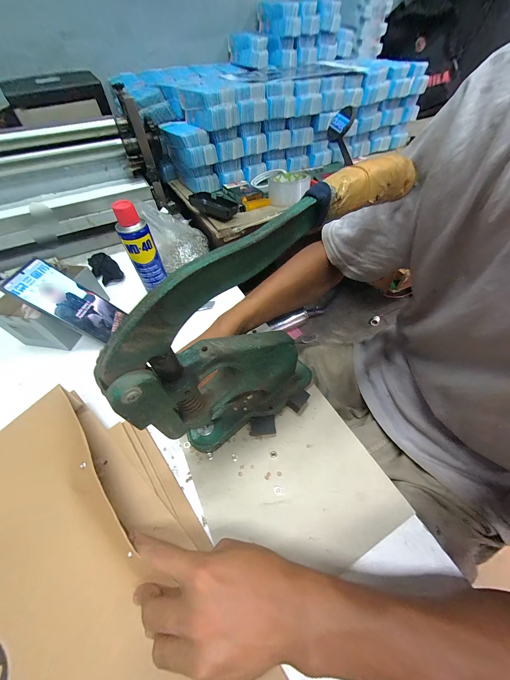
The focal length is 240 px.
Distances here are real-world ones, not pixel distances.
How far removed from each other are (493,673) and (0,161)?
0.930m

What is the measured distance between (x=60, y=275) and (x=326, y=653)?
1.787 ft

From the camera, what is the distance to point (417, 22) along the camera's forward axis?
37.36 inches

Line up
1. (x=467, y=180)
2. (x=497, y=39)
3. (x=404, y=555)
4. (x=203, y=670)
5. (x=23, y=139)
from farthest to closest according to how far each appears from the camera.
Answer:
(x=497, y=39) > (x=23, y=139) > (x=404, y=555) > (x=467, y=180) > (x=203, y=670)

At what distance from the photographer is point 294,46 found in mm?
755

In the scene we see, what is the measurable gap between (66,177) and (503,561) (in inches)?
41.59

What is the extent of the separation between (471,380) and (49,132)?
816 mm

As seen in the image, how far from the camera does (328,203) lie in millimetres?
181

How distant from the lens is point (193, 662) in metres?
0.154

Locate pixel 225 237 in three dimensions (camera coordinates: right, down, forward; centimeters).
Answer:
(-6.2, -21.2, 49.6)

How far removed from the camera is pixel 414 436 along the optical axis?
378 mm

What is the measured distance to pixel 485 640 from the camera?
16.7 cm

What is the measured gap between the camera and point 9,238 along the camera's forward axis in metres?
0.490

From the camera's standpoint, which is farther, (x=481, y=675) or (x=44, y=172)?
(x=44, y=172)

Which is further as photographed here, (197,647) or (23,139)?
(23,139)

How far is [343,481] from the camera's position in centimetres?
28.2

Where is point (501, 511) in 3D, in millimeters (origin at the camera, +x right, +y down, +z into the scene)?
(331, 231, 314)

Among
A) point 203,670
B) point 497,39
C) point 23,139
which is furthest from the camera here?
point 497,39

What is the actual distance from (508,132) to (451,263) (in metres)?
0.108

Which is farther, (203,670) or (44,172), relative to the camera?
(44,172)

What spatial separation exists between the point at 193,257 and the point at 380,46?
116.0 centimetres

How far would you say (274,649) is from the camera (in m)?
0.166

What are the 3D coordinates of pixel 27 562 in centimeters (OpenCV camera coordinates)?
(-23.1, 22.7, 23.2)
